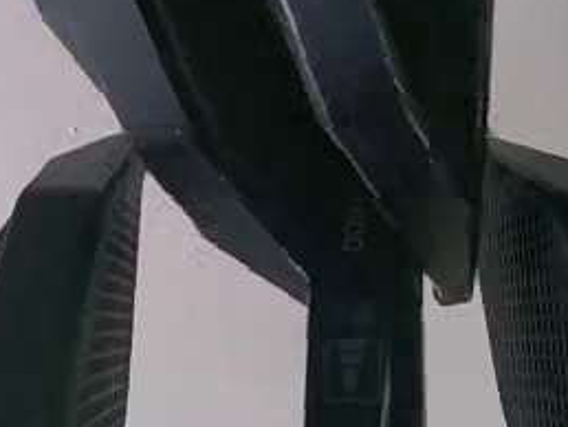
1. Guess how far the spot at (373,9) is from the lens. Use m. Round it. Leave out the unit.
0.06
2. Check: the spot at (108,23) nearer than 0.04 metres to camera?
no
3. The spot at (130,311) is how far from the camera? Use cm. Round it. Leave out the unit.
9
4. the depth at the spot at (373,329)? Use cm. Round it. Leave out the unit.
8
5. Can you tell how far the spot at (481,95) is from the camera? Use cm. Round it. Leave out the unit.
7
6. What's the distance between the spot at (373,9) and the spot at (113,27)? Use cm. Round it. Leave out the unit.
2
